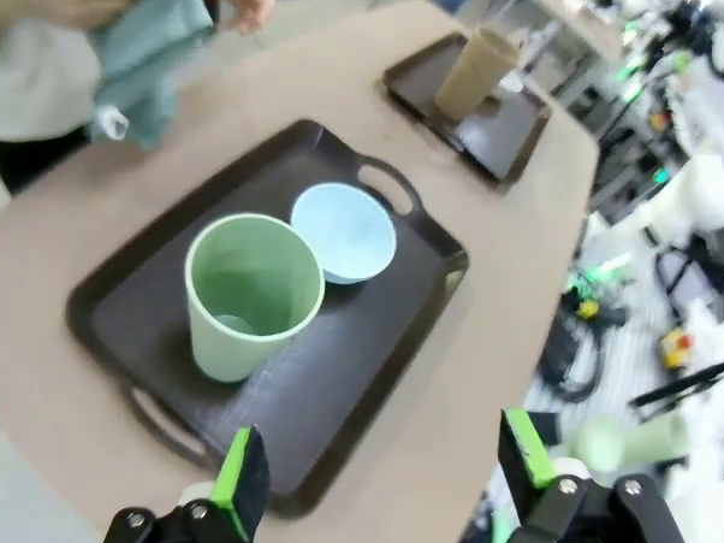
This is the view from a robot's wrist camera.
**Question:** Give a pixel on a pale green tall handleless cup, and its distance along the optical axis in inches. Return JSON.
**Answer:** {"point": [254, 295], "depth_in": 14.2}

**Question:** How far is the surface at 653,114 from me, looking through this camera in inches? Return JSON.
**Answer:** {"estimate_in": 84.9}

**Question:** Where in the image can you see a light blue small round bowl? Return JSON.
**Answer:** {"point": [343, 231]}

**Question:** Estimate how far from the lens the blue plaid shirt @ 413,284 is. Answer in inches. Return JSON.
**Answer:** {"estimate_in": null}

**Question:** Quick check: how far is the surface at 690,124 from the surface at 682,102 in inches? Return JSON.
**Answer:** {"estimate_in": 6.7}

